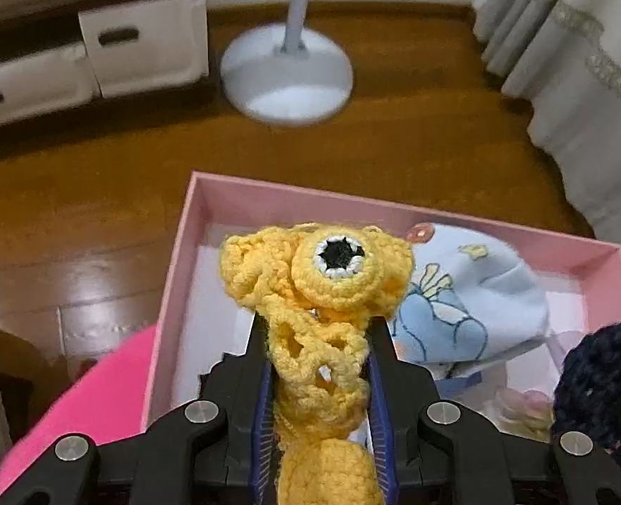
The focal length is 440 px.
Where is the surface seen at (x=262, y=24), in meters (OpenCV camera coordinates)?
(-0.162, -0.732, 1.309)

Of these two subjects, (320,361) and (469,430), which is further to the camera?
(320,361)

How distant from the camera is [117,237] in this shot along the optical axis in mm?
1036

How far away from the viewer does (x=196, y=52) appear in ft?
3.32

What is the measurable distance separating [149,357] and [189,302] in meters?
0.05

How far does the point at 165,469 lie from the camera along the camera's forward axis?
66 millimetres

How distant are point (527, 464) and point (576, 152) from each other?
1390 mm

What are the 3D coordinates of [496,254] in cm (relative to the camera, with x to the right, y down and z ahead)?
(12.1, 0.3, 27.4)

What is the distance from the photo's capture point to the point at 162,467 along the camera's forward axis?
6.7 centimetres

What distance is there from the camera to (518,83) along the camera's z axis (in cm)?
129.3

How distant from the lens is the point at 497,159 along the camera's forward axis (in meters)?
1.28

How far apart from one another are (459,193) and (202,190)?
1041 millimetres

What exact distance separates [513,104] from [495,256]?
1.35 meters

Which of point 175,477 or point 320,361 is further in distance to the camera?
point 320,361

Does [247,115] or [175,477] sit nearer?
[175,477]

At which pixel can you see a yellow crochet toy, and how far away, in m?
[326, 358], 0.106 m

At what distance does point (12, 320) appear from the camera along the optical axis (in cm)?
91.5

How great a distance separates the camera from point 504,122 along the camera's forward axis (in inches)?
52.94

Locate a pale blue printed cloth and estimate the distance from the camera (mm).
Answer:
(478,309), 265 mm
